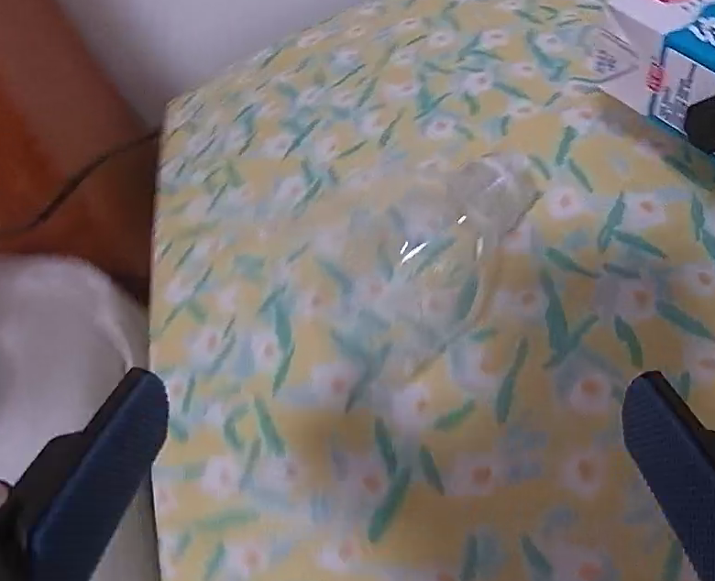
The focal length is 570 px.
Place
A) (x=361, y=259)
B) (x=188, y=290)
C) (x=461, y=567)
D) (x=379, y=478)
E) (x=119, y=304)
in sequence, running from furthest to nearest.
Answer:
(x=119, y=304), (x=188, y=290), (x=361, y=259), (x=379, y=478), (x=461, y=567)

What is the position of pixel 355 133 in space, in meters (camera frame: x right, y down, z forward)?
(-0.002, -0.087, 0.306)

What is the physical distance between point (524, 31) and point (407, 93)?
0.280 feet

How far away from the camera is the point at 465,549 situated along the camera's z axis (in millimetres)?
170

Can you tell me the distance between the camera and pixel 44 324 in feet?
0.879

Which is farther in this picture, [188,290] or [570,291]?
[188,290]

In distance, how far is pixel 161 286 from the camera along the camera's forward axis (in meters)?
0.288

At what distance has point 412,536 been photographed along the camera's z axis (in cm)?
17.8

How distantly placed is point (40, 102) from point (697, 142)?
1.099 ft

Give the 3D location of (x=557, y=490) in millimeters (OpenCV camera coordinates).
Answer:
(64, 67, 169)

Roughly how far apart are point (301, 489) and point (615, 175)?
18.6cm

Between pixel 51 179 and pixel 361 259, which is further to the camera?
pixel 51 179

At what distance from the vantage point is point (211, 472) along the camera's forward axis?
217 mm

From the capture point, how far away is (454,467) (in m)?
0.187

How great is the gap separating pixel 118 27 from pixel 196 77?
0.082m

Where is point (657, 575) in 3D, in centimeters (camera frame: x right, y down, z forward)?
(9.0, 9.1, 14.1)

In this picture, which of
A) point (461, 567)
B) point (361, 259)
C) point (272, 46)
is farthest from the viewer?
point (272, 46)

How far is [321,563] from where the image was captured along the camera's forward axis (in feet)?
0.598

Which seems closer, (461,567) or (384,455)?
(461,567)

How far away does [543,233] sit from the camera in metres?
0.227

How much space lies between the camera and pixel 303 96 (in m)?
0.343

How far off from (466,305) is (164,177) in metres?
0.223

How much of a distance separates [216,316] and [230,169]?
106mm
